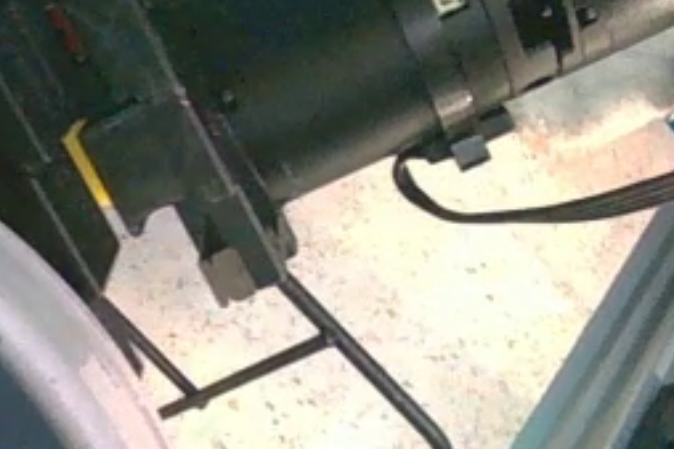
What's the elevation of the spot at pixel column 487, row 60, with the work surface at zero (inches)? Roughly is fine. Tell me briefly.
Its height is 8 in.
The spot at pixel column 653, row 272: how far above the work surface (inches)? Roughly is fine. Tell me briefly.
Its height is 0 in.
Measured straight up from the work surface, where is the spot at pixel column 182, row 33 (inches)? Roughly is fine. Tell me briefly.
It's 7 in up.
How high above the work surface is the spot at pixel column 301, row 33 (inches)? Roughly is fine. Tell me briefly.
Its height is 8 in.
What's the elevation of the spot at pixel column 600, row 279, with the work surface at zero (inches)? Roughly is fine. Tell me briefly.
Its height is 0 in.
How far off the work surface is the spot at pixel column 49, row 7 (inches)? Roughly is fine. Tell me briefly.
Its height is 8 in.
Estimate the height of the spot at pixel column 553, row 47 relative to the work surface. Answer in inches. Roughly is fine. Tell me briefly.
It's 9 in up.
